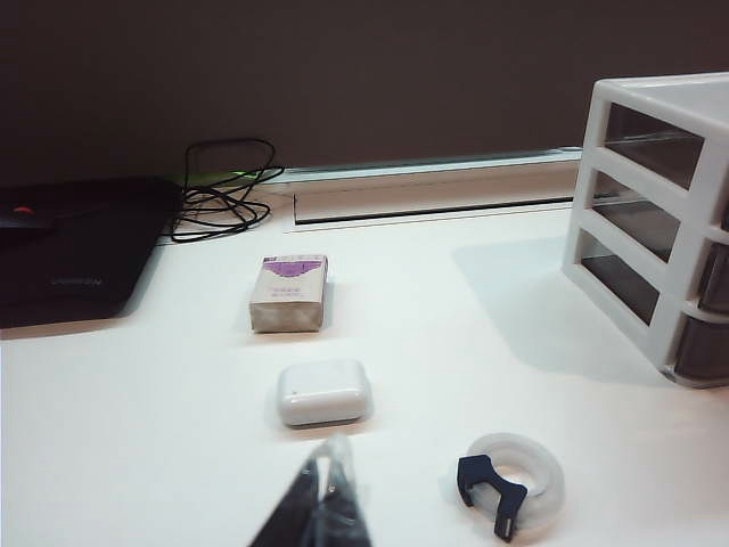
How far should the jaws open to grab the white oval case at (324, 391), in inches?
Looks like 1.6 in.

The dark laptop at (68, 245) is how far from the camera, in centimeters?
47.2 cm or so.

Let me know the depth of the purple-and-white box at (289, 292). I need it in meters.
Somewhere near 0.386 m.

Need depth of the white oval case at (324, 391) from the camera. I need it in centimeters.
Its depth is about 30.4 cm.

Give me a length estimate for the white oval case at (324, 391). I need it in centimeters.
Roughly 5.5 cm at its longest.

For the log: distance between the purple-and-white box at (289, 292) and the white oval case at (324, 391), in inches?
Looks like 4.1 in.

